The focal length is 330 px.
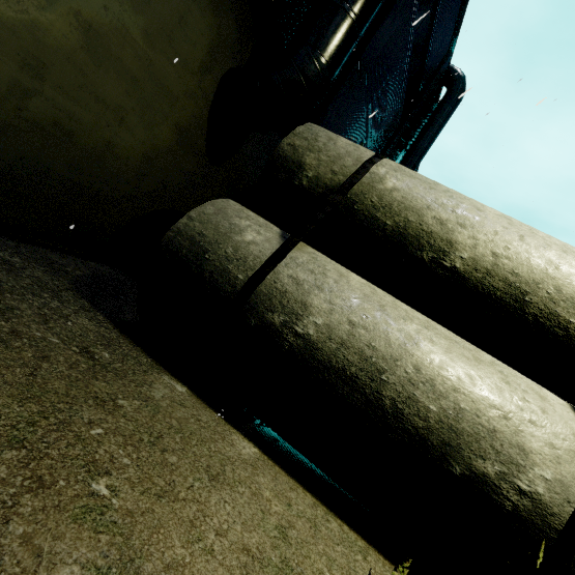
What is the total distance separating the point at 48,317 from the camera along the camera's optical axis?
2.88 m

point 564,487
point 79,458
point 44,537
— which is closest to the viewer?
point 44,537

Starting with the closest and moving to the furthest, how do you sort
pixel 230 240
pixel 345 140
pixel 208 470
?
pixel 208 470
pixel 230 240
pixel 345 140

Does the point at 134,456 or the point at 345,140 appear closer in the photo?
the point at 134,456

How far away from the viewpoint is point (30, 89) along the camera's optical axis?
3663 mm

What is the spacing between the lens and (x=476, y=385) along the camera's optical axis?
114 inches

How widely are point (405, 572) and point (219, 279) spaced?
2639 mm

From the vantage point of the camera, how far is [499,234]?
153 inches

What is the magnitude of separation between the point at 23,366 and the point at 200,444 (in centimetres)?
137

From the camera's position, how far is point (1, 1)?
10.3 feet

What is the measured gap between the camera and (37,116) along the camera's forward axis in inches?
151

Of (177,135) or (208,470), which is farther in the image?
(177,135)

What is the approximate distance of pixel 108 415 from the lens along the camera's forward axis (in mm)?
2193

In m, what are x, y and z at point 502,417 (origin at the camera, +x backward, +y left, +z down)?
(-2.76, -1.75, 1.06)

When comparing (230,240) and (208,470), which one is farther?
(230,240)

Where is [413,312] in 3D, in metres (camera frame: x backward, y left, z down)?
(-3.51, -1.30, 0.27)

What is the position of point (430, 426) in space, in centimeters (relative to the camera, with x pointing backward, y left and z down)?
(-273, -116, 114)

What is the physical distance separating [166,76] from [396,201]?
386 cm

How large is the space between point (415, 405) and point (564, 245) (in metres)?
2.78

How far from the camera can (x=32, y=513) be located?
1.35 metres

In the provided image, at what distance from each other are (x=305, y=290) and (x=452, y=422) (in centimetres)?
167

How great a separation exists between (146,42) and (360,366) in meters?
4.95

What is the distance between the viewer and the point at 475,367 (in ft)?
9.99
